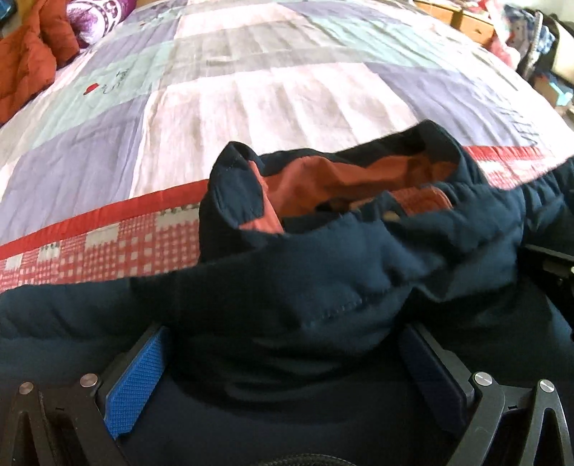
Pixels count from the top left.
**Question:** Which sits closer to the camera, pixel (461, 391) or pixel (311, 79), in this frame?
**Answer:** Pixel (461, 391)

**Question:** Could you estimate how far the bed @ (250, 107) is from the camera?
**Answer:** About 19.0 cm

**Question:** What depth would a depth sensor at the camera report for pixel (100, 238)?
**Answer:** About 14.1 cm

